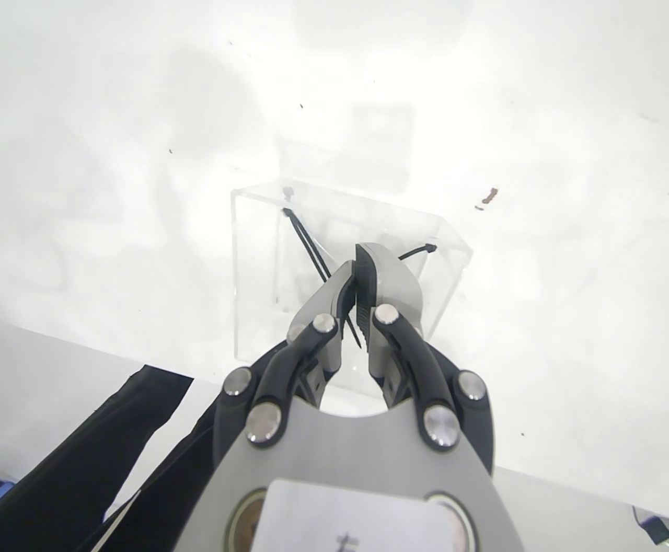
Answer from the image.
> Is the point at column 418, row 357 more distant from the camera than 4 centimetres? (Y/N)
Y
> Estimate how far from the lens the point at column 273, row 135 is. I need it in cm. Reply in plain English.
The z-distance from the camera to the point at column 273, row 135 is 11.5 centimetres.
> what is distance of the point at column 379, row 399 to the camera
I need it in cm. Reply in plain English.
The point at column 379, row 399 sits 18.7 centimetres from the camera.
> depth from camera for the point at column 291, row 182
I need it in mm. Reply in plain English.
The point at column 291, row 182 appears at a camera distance of 123 millimetres.
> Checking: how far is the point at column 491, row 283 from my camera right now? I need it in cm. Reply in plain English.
The z-distance from the camera to the point at column 491, row 283 is 13.1 centimetres.
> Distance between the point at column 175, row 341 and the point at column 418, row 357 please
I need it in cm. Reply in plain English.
The 3D distance between the point at column 175, row 341 and the point at column 418, row 357 comes to 20.7 centimetres.
